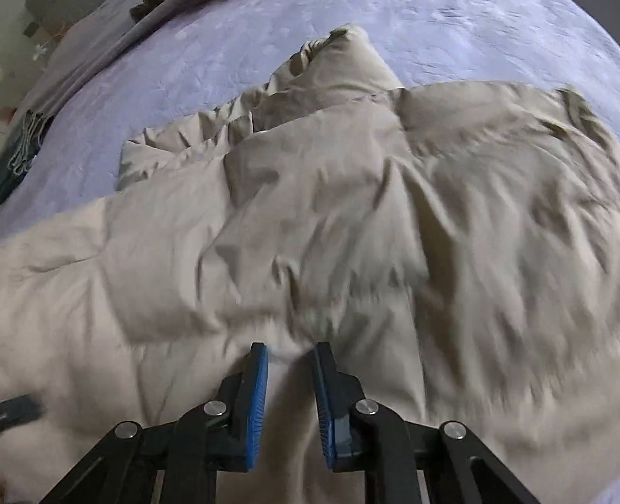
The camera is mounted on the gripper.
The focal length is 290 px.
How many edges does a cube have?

A cube has twelve edges.

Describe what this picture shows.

A gripper with black and blue fingers is held over a puffy beige garment spread out on a lavender cover.

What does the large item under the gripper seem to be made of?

It seems to be made of a smooth, padded synthetic fabric.

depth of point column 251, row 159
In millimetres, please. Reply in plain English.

Estimated at 131 millimeters.

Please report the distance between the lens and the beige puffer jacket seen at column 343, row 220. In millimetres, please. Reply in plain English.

I'd estimate 112 millimeters.

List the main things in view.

Puffy beige garment, lavender cover, gripper fingers

